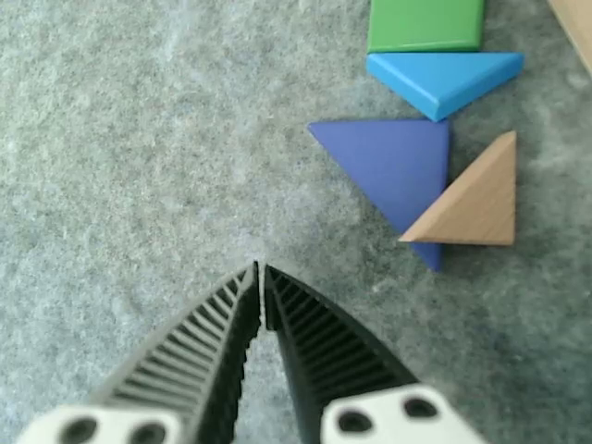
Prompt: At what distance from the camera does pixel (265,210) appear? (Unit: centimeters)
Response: 14.1 cm

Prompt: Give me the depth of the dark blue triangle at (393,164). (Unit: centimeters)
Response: 12.7 cm

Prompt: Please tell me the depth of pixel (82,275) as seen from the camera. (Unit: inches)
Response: 6.2 in

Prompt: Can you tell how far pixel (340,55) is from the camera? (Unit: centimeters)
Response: 13.9 cm

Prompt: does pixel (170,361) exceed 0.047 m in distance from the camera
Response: yes

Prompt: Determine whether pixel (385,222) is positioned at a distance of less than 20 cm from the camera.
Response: yes

